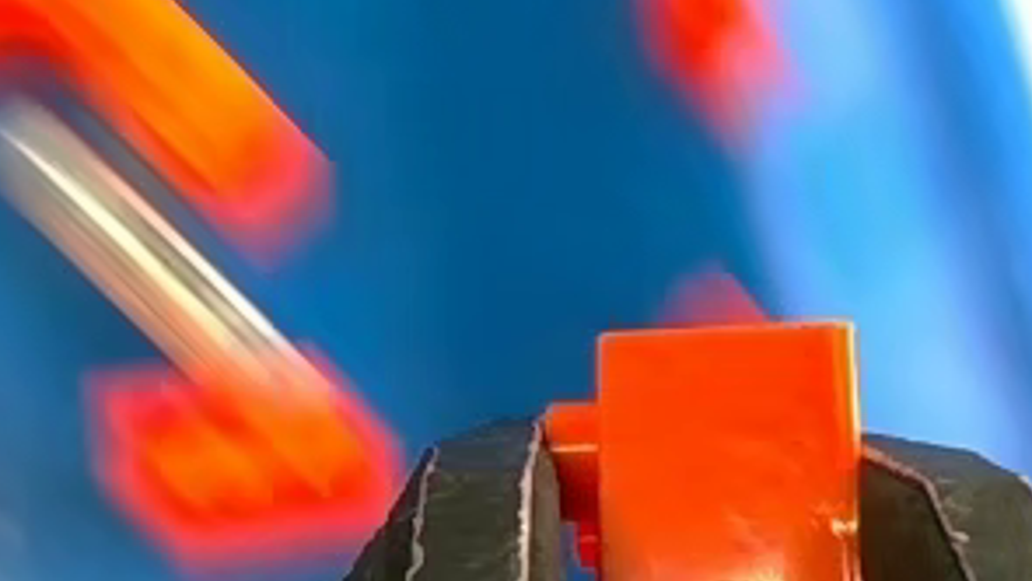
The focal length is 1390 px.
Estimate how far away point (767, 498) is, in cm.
10.4
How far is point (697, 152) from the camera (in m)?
0.21
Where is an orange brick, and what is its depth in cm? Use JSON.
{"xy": [722, 540], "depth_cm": 10.4}
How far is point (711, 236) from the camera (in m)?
0.21
